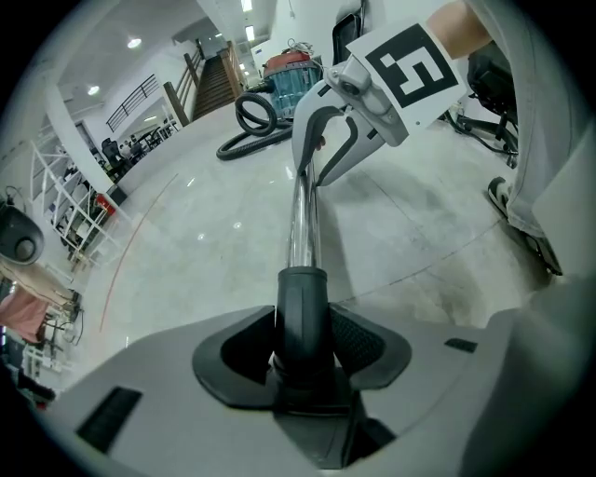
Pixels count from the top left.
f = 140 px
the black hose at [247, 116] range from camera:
613 mm
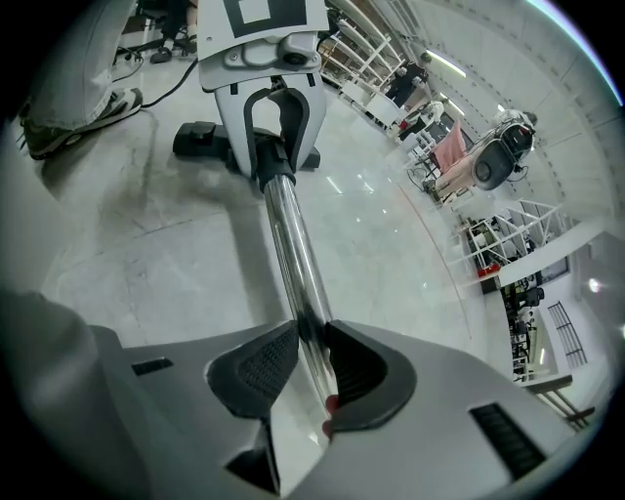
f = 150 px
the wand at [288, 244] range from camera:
127 mm
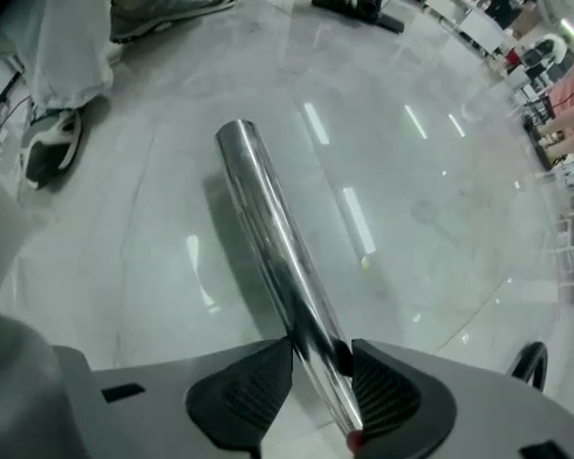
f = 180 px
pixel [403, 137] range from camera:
180 mm
